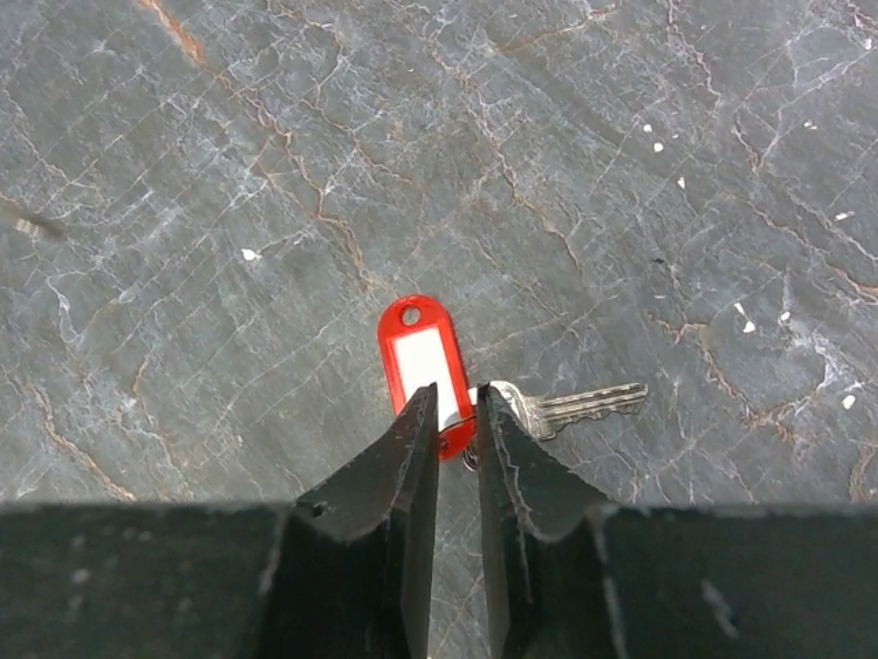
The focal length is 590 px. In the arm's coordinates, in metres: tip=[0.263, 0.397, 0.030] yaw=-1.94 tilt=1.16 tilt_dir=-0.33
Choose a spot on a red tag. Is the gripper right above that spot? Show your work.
Red tag: at (420, 350)
Spot straight below the gripper: (462, 406)
Error right in the image ≈ -0.011 m
Error up in the image ≈ 0.015 m
Image right, in the arm's axes = (cos(yaw), sin(yaw)) = (cos(-1.94), sin(-1.94)) = (-0.361, -0.933)
Image up, in the arm's axes = (-sin(yaw), cos(yaw)) = (0.933, -0.361)
Move = error right × image right + error up × image up = -0.011 × (-0.361, -0.933) + 0.015 × (0.933, -0.361) = (0.018, 0.005) m
Target = tip + move = (0.263, 0.397) + (0.018, 0.005) = (0.281, 0.402) m
Length of the move = √(0.018² + 0.005²) = 0.019 m
Lined up (within 0.02 m)? 0.019 < 0.02, so yes
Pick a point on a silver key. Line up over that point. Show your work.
Silver key: at (578, 404)
Spot straight below the gripper: (462, 406)
Error right in the image ≈ 0.032 m
Error up in the image ≈ 0.001 m
Image right, in the arm's axes = (cos(yaw), sin(yaw)) = (cos(-1.94), sin(-1.94)) = (-0.361, -0.933)
Image up, in the arm's axes = (-sin(yaw), cos(yaw)) = (0.933, -0.361)
Move = error right × image right + error up × image up = 0.032 × (-0.361, -0.933) + 0.001 × (0.933, -0.361) = (-0.011, -0.030) m
Target = tip + move = (0.263, 0.397) + (-0.011, -0.030) = (0.252, 0.367) m
Length of the move = √((-0.011)² + (-0.030)²) = 0.032 m
Lined up already (within 0.02 m)? 0.032 ≥ 0.02, so no
